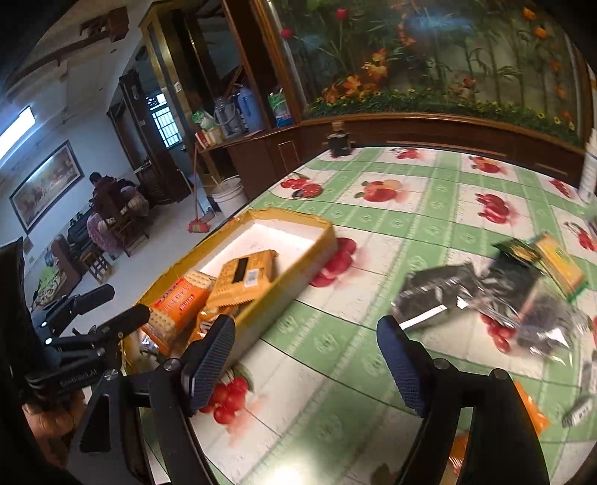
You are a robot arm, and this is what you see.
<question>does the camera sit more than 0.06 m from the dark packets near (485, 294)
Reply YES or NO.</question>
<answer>YES</answer>
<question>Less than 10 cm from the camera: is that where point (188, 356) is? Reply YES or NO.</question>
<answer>YES</answer>
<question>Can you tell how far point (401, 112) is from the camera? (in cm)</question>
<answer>94.6 cm</answer>
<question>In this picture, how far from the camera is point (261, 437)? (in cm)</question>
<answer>14.8 cm</answer>
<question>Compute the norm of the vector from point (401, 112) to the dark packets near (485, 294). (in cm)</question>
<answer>116.8 cm</answer>
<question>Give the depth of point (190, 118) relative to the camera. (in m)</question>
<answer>1.619 m</answer>
